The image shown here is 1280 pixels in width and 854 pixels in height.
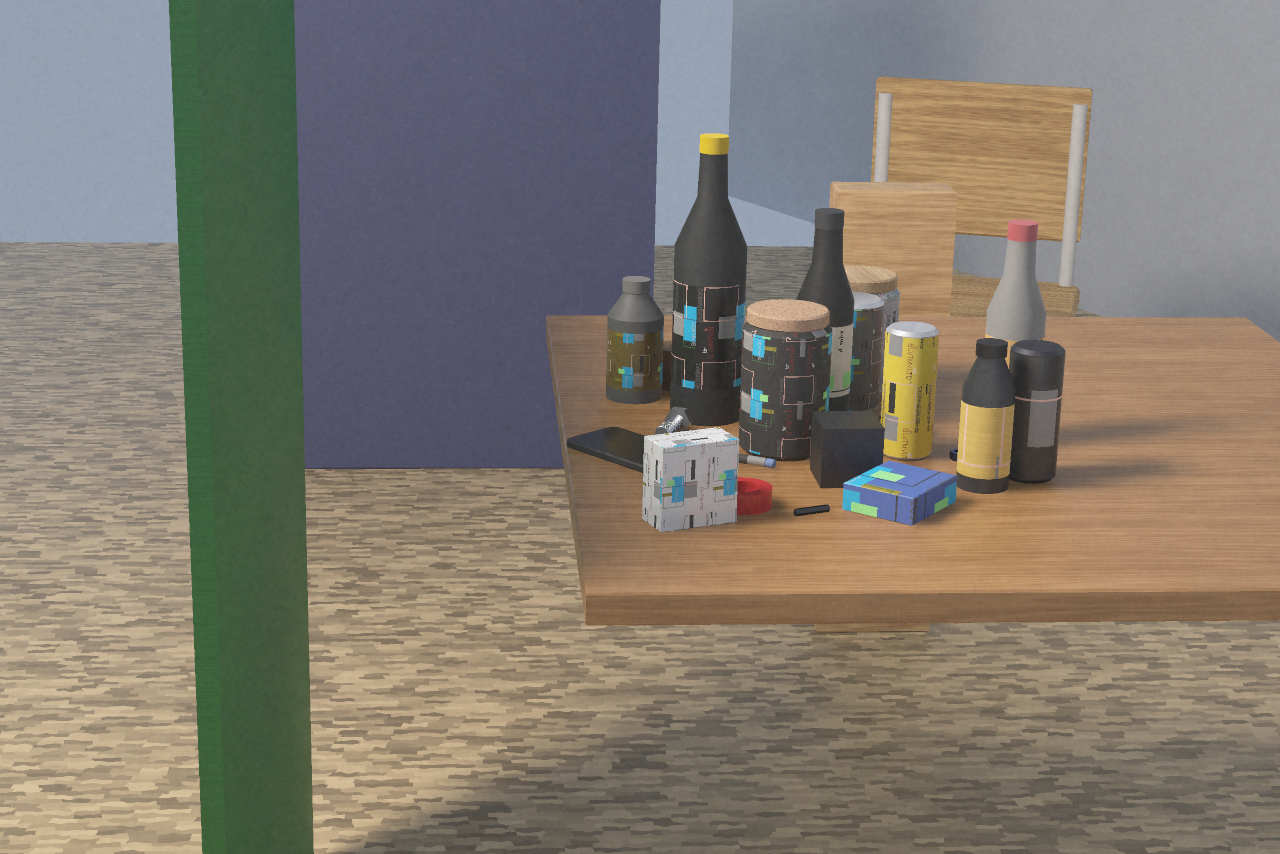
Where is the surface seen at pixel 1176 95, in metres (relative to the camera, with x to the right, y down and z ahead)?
(1.392, -0.860, 5.710)

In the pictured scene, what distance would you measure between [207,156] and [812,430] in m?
0.698

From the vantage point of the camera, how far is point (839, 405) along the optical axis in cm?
229.3

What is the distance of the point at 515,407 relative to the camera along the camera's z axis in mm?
4612

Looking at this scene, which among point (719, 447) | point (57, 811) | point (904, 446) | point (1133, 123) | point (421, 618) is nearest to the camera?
point (719, 447)

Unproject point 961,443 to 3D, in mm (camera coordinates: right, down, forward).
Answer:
(310, 16, 2124)

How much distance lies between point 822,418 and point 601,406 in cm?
32.1

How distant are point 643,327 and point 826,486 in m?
0.338

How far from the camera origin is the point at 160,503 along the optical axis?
14.401 ft

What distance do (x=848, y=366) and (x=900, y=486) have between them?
0.879 feet

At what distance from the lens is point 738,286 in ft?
7.495

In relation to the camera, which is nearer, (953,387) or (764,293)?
(953,387)

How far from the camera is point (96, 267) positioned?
20.841 ft

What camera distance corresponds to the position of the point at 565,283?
4.542 meters

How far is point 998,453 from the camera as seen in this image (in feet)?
6.926

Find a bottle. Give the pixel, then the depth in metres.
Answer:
(635, 345), 2.368 metres

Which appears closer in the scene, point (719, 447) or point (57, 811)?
point (719, 447)

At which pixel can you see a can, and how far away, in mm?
(909, 390), 2188 mm

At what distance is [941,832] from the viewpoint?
10.219 ft
